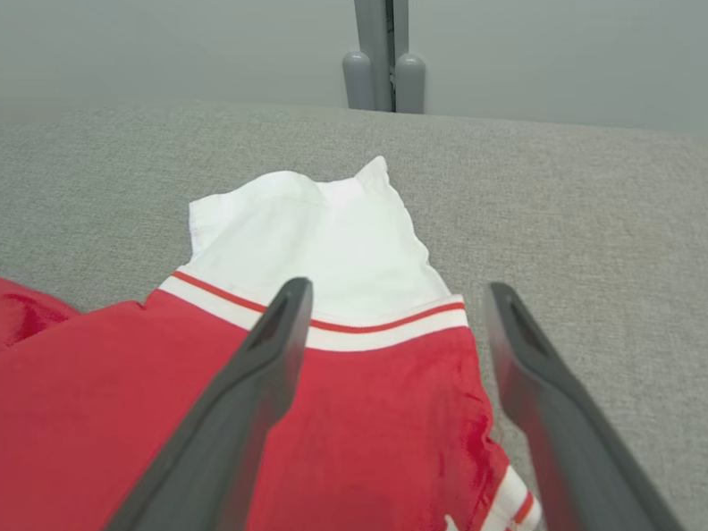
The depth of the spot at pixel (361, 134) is 0.31 meters.
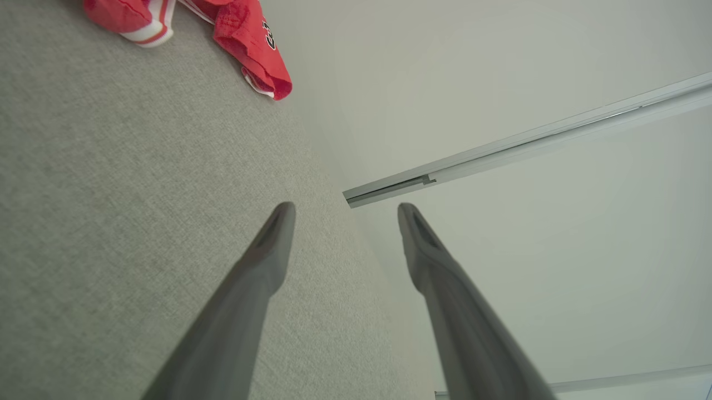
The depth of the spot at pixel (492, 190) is 0.73 meters.
